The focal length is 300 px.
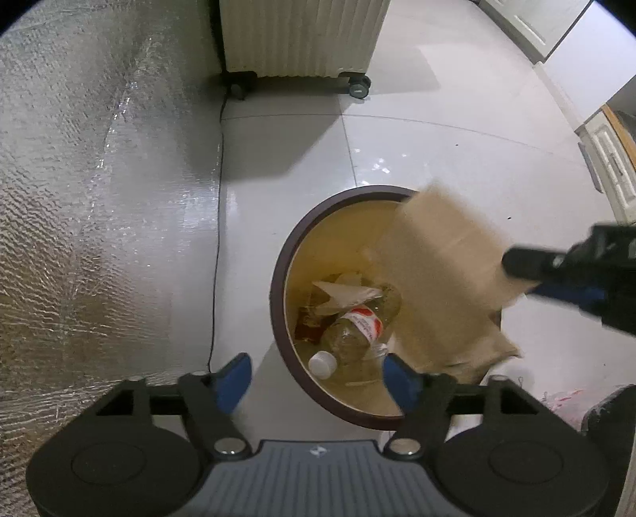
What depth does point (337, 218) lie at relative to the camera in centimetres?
29.9

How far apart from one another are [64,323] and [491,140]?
3.186 feet

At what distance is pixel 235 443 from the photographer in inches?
2.38

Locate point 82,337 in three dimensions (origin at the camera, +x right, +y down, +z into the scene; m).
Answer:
(-0.131, 0.026, 0.127)

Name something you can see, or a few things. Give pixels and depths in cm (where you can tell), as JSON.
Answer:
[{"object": "clear plastic bottle", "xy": [353, 330]}, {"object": "flattened cardboard box", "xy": [445, 278]}, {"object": "plastic bag", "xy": [341, 296]}, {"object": "silver foil mat", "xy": [99, 198], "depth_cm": 14.3}, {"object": "round bin", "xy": [284, 278], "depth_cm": 25.6}, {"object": "cream ribbed suitcase", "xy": [298, 35], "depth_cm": 45.0}]

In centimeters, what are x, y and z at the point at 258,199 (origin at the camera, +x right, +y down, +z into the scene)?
(-11.3, -17.7, 54.8)

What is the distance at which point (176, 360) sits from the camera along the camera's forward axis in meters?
0.276

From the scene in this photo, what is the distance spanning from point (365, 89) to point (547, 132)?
2.570ft

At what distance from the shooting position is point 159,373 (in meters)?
0.231

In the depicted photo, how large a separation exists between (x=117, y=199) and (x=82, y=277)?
0.227 ft

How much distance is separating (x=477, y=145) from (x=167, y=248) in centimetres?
79.8

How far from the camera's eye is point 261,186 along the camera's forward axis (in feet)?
1.821

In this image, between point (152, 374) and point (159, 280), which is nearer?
point (152, 374)

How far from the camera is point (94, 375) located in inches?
5.23

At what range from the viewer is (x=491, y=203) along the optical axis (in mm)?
623

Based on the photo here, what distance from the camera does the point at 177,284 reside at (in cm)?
30.0

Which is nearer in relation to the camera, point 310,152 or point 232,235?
point 232,235

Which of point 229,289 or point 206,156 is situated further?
point 229,289
